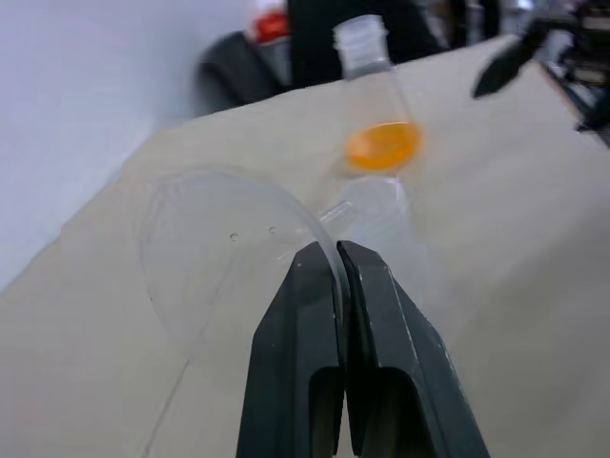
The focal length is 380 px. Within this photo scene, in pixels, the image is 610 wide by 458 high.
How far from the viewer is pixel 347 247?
8.4cm

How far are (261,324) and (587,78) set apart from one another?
319mm

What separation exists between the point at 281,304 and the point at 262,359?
1.1 cm

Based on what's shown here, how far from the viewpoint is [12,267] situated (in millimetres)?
558

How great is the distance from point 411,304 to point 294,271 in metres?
0.023

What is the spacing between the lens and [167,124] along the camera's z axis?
0.870 metres

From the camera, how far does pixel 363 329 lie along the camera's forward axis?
0.209ft

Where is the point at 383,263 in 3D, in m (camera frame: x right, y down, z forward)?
(0.016, 0.007, 0.077)

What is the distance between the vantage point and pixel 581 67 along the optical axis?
0.267 meters

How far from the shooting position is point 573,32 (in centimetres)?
25.8

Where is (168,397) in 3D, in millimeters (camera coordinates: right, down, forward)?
(-115, 141, 313)

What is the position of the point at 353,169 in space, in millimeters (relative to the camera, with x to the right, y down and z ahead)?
(58, -73, 449)

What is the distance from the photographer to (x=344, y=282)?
0.075 meters

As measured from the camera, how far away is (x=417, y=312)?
67 mm

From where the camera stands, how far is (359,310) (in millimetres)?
67
